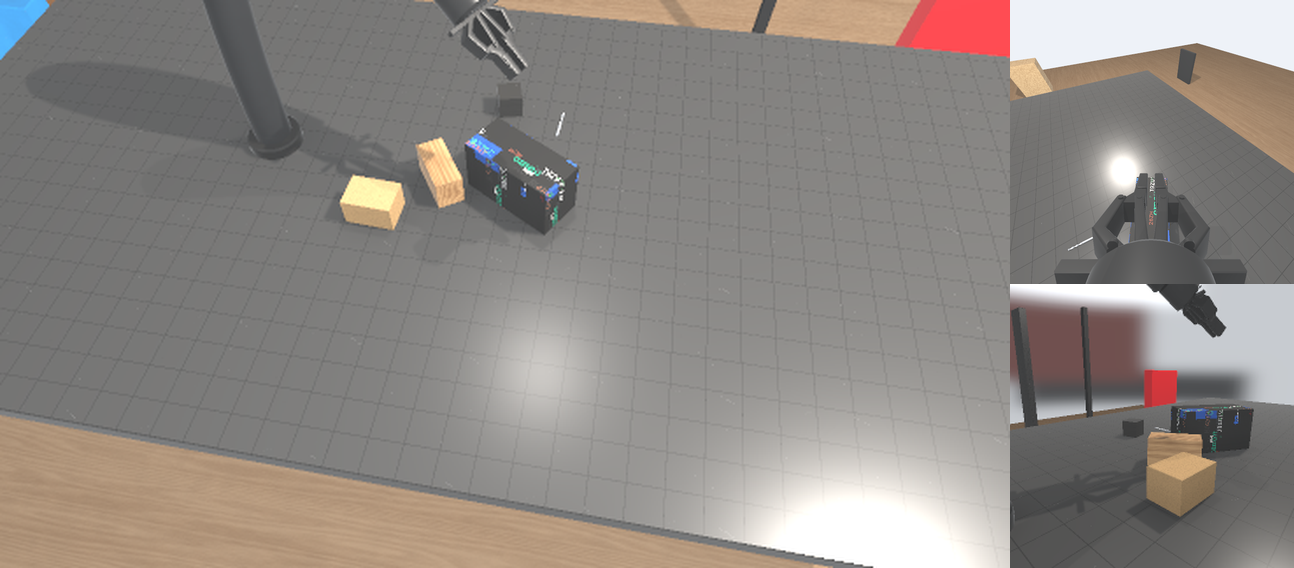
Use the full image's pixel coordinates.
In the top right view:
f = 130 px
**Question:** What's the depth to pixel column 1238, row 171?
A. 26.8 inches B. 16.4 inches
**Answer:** B. 16.4 inches

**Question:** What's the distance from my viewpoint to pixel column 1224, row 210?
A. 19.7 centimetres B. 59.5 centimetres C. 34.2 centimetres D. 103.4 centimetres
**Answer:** C. 34.2 centimetres

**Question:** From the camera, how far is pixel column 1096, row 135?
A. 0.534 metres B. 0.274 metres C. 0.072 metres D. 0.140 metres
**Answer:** A. 0.534 metres

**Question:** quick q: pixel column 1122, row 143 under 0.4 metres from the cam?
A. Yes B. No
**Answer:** B. No

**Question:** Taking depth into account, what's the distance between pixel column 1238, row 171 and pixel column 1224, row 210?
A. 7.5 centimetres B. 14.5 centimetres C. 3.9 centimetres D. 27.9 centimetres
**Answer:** B. 14.5 centimetres

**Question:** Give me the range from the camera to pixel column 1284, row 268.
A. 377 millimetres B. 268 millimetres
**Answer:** B. 268 millimetres

